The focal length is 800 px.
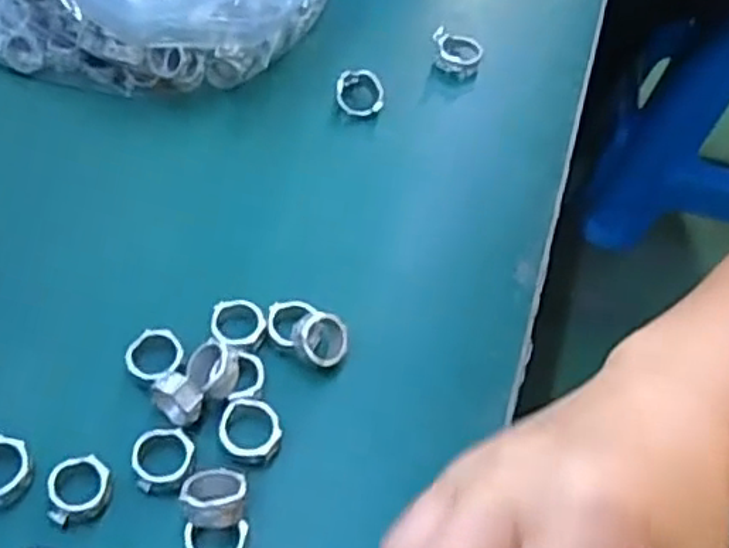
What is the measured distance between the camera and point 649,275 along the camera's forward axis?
1.30 metres

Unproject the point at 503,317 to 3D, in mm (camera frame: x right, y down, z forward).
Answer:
(57, 18, 347)

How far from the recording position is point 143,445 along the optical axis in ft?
0.93

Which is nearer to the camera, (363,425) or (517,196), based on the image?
(363,425)

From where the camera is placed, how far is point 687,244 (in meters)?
1.33

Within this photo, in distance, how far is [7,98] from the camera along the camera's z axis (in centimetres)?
39.9

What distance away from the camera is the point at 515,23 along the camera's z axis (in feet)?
1.55

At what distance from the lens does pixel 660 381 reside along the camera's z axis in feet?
0.90

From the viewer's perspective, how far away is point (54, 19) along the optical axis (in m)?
0.40

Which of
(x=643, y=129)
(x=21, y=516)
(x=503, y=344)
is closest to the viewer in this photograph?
(x=21, y=516)

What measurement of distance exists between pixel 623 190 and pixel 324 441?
100.5 cm

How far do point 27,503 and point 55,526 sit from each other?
0.53 inches

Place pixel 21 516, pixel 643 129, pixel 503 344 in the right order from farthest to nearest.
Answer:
pixel 643 129, pixel 503 344, pixel 21 516

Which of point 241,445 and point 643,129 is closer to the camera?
point 241,445

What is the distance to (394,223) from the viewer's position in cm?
37.8

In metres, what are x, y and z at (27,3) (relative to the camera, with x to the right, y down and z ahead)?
(-0.176, -0.142, 0.397)

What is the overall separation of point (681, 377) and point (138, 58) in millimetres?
277

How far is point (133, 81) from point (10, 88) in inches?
2.61

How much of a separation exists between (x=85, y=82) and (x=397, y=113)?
0.17 metres

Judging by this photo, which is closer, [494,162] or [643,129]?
[494,162]

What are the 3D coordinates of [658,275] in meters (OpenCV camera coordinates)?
(0.455, -0.002, 1.311)

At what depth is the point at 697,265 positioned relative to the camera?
52.68 inches

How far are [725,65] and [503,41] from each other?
71.4cm
